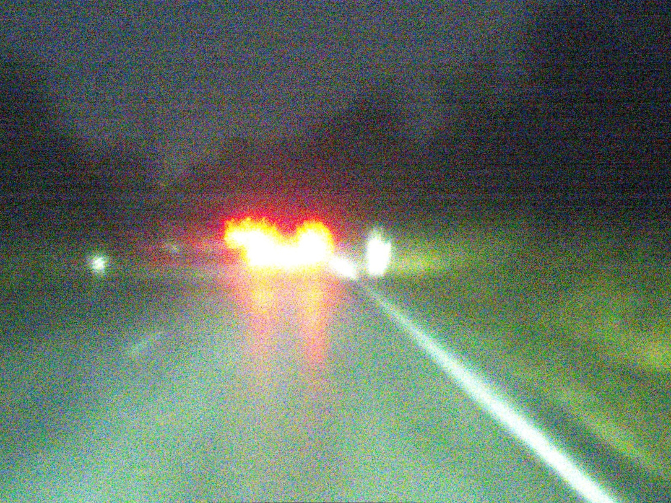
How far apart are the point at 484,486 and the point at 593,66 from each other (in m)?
29.5

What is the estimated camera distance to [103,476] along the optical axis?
347 inches

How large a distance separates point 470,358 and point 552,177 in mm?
27316

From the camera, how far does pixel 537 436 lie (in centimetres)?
1034

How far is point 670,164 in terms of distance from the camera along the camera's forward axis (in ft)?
97.9

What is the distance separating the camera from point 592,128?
38835 millimetres

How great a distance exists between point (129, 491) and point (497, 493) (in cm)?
210

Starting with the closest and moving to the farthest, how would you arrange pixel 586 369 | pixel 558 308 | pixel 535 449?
1. pixel 535 449
2. pixel 586 369
3. pixel 558 308

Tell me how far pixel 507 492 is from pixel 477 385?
535 cm

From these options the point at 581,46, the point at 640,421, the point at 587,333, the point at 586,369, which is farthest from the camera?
the point at 581,46

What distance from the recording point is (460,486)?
8483 millimetres

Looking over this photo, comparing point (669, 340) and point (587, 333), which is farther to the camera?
point (587, 333)

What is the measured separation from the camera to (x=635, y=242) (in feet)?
102

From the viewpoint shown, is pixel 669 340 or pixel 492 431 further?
pixel 669 340

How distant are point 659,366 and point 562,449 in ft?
24.2

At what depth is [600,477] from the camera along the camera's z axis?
8649 mm

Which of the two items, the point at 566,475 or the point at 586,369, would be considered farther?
the point at 586,369

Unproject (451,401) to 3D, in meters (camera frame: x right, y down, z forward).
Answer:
(0.98, 1.25, 12.05)

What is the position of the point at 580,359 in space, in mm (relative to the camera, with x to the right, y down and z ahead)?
(2891, 1263, 17012)

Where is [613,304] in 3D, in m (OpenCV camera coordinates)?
(4.90, 0.92, 25.38)

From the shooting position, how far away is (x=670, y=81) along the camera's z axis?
32.2 metres

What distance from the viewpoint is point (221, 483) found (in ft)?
27.7

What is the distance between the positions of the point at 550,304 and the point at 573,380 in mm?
12661
